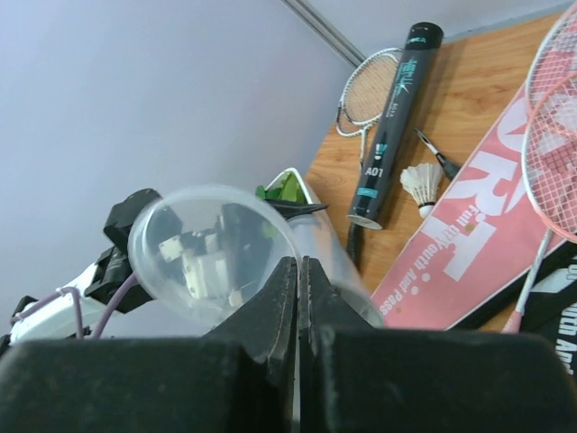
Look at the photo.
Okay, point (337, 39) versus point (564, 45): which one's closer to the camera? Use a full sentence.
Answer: For point (337, 39) versus point (564, 45), closer to the camera is point (564, 45).
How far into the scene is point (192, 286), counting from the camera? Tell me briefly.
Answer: The range from the camera to point (192, 286) is 0.160 m.
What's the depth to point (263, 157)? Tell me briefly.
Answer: Point (263, 157) lies at roughly 0.982 m from the camera.
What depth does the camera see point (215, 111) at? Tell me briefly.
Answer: Measured from the camera, point (215, 111) is 0.907 m away.
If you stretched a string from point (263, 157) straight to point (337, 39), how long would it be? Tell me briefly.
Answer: Going straight from point (263, 157) to point (337, 39) covers 0.366 m.
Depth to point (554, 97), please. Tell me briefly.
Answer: The scene depth at point (554, 97) is 0.482 m.
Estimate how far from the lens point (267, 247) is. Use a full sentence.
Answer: As far as I can tell, point (267, 247) is 0.158 m from the camera.
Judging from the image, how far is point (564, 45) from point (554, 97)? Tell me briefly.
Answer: The distance of point (564, 45) from point (554, 97) is about 0.084 m.
